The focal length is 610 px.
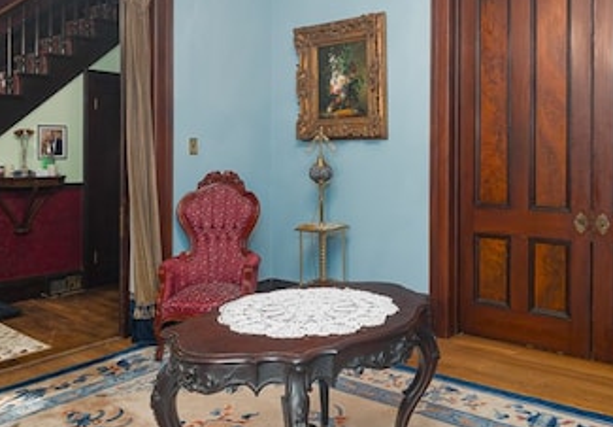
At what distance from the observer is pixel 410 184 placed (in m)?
4.35

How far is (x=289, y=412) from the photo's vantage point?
1844 millimetres

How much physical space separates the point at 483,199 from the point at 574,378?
125 centimetres

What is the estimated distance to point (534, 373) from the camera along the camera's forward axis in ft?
11.9

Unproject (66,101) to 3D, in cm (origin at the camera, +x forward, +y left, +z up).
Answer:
(577, 231, 109)

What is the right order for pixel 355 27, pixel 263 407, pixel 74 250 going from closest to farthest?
pixel 263 407
pixel 355 27
pixel 74 250

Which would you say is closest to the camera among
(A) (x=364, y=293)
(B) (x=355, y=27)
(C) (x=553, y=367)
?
(A) (x=364, y=293)

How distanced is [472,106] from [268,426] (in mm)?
2500

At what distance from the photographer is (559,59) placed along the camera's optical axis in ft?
12.4

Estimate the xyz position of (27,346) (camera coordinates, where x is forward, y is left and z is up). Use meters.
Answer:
(4.18, 1.89, -0.89)

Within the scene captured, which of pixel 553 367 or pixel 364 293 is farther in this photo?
pixel 553 367

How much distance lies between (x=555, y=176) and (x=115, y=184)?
13.8ft

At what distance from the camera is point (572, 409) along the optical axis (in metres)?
3.11

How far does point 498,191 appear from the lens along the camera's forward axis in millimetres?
4109

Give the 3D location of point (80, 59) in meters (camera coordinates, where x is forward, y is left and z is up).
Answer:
(5.55, 2.11, 1.44)

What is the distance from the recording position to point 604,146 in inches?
144

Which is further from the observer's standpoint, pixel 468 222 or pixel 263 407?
pixel 468 222

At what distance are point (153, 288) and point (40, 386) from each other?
97 cm

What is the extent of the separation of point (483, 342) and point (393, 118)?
1.67m

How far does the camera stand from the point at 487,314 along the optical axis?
4228 millimetres

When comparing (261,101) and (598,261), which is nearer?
(598,261)

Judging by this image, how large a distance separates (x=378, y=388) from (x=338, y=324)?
1381 mm

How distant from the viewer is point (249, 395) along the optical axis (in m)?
3.25
